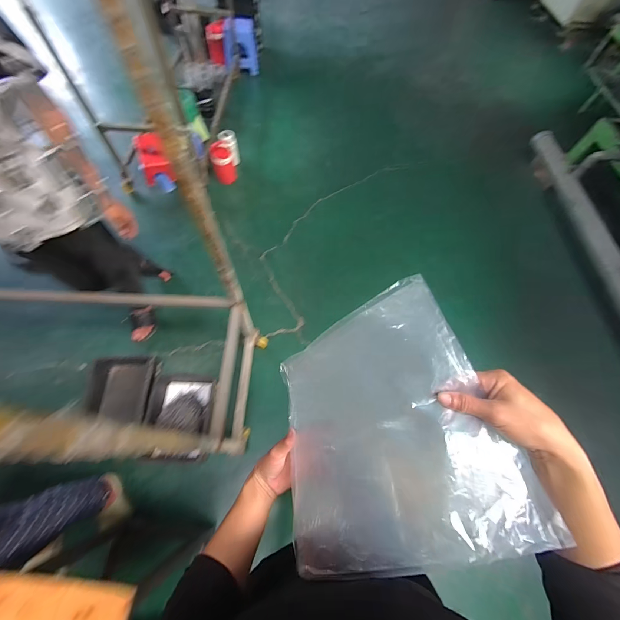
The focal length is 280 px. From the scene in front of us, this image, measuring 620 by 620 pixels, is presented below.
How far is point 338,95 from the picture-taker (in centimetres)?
235.0

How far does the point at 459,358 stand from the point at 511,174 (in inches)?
91.20

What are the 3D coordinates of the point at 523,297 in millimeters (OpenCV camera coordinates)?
(1316, -77, 1752)

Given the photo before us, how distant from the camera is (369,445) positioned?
370mm

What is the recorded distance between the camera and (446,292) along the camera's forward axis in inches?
67.44

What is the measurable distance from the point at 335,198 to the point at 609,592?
1.860 meters

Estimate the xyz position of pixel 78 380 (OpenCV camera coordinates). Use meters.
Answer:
(-1.061, 0.322, 1.303)

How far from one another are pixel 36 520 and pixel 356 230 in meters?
1.721

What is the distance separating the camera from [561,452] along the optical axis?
10.50 inches

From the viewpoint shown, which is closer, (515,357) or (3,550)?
(3,550)

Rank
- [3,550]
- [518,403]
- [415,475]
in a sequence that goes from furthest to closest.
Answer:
[3,550], [415,475], [518,403]

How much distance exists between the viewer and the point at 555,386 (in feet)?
5.464

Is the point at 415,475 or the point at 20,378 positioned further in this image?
the point at 20,378

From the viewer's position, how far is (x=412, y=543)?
30.2 centimetres

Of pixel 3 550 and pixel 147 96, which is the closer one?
pixel 147 96

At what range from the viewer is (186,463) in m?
1.157

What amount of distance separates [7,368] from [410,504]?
5.798ft

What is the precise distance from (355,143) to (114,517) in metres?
2.573

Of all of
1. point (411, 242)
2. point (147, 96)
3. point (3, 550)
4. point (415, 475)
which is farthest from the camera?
point (411, 242)

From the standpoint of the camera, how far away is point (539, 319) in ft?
5.582

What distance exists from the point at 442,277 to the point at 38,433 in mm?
1806

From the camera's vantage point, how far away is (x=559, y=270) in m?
1.650

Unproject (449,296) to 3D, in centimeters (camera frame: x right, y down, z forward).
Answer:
(84.6, -8.0, 172.6)
